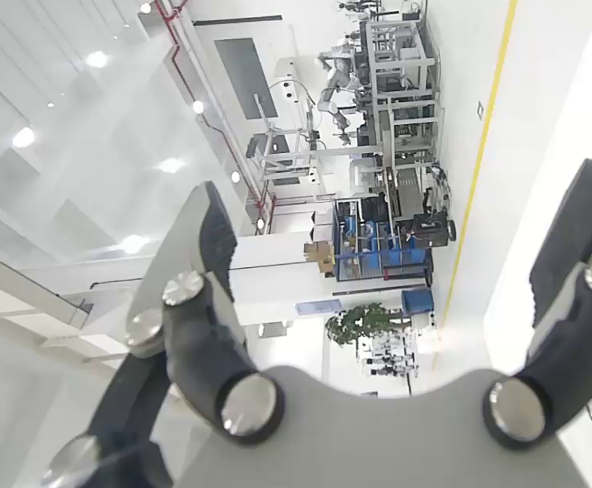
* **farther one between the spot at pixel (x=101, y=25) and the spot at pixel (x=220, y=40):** the spot at pixel (x=220, y=40)
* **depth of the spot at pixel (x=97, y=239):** 17.4 feet
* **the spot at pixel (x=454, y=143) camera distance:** 10.9 feet
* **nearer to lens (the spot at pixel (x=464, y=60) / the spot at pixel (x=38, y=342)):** the spot at pixel (x=464, y=60)
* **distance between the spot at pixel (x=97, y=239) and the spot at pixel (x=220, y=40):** 11.9 feet
